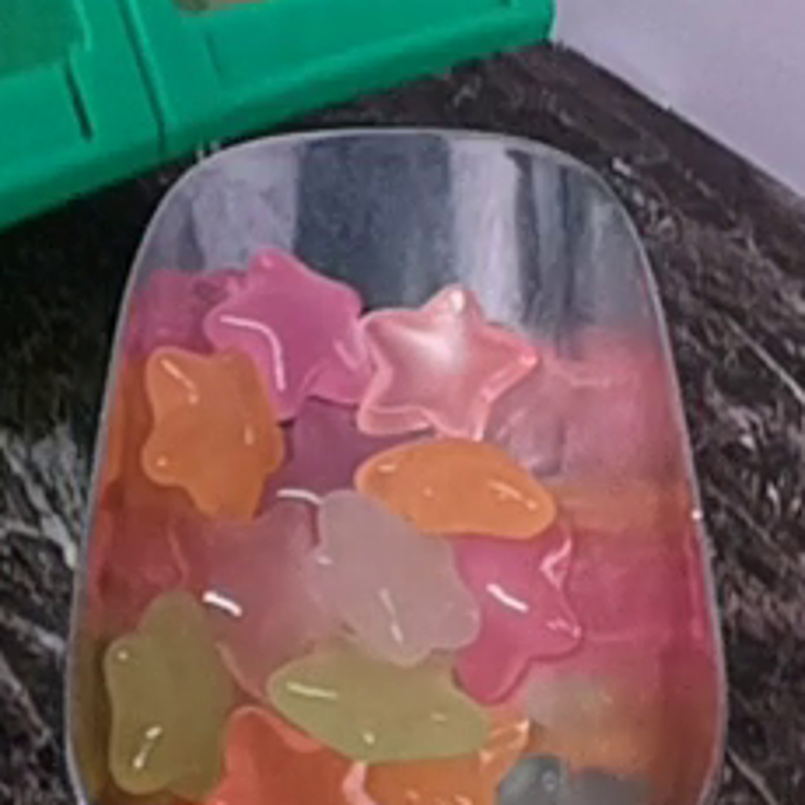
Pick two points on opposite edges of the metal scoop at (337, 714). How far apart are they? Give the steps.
Physical size: about 5.9 cm
Opposite edges: (68, 714), (722, 714)
Size in the image = 722 - 68 = 654 px
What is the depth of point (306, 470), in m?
0.124
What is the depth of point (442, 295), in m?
0.139
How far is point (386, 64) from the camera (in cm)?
28.0
